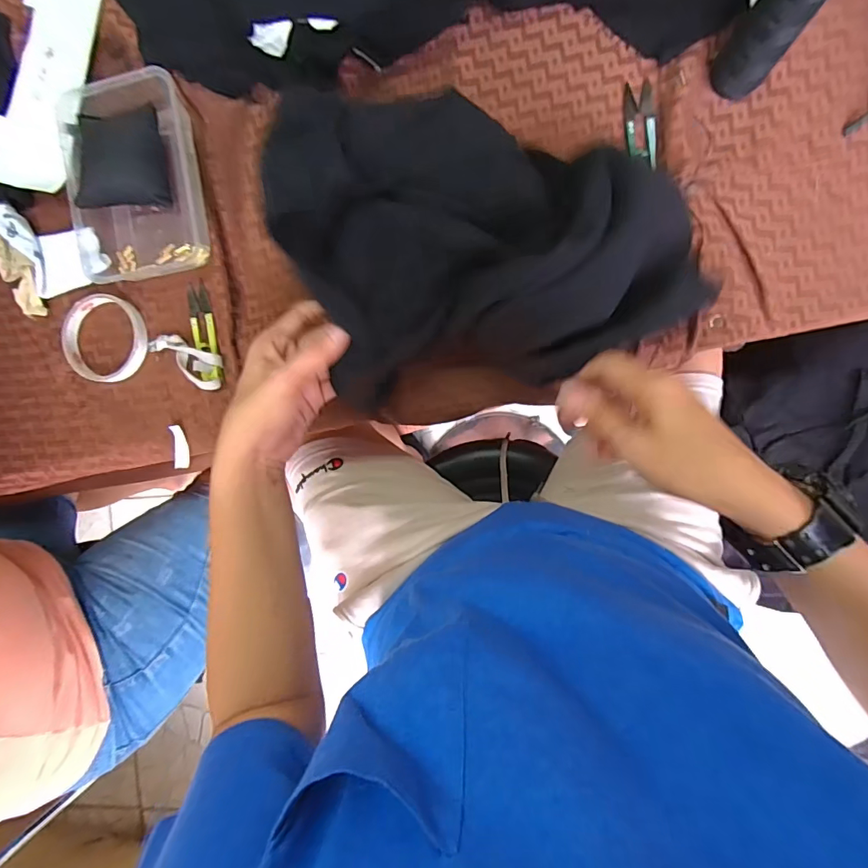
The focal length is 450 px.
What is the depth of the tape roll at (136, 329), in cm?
44.9
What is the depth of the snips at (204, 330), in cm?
43.6
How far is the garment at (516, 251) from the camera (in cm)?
31.9
